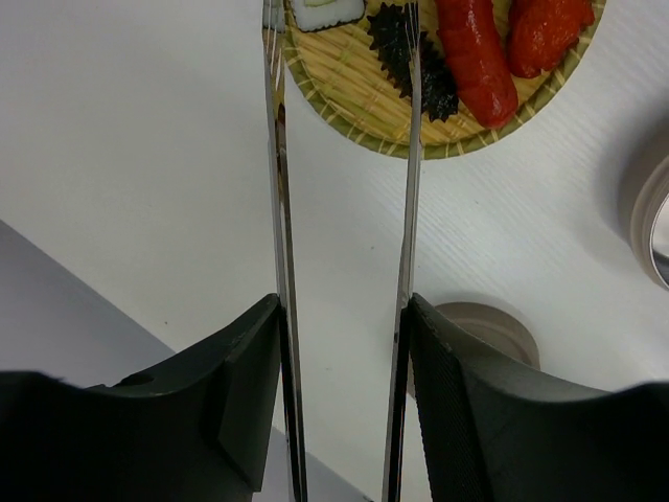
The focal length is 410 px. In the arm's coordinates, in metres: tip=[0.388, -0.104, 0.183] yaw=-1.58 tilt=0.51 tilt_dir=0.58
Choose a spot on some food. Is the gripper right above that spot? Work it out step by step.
Food: pixel (547, 26)
Where the gripper would land: (412, 183)
Gap right in the picture ≈ 0.065 m
Gap up in the picture ≈ 0.094 m
Picture right, in the arm's axes = (cos(yaw), sin(yaw)) = (cos(-1.58), sin(-1.58)) = (-0.009, -1.000)
Picture up, in the arm's axes = (-sin(yaw), cos(yaw)) = (1.000, -0.009)
Move = gap right × picture right + gap up × picture up = 0.065 × (-0.009, -1.000) + 0.094 × (1.000, -0.009) = (0.093, -0.066) m
Goal = tip + move = (0.388, -0.104) + (0.093, -0.066) = (0.481, -0.170) m
Distance to move = √(0.093² + (-0.066)²) = 0.114 m
Lined up (within 0.02 m)? 0.114 ≥ 0.02, so no
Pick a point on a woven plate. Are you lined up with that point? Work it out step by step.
Woven plate: pixel (338, 73)
Where the gripper would land: (412, 183)
Gap right in the picture ≈ -0.050 m
Gap up in the picture ≈ 0.071 m
Picture right, in the arm's axes = (cos(yaw), sin(yaw)) = (cos(-1.58), sin(-1.58)) = (-0.009, -1.000)
Picture up, in the arm's axes = (-sin(yaw), cos(yaw)) = (1.000, -0.009)
Move = gap right × picture right + gap up × picture up = -0.050 × (-0.009, -1.000) + 0.071 × (1.000, -0.009) = (0.071, 0.049) m
Goal = tip + move = (0.388, -0.104) + (0.071, 0.049) = (0.459, -0.055) m
Distance to move = √(0.071² + 0.049²) = 0.086 m
Lined up (within 0.02 m)? 0.086 ≥ 0.02, so no
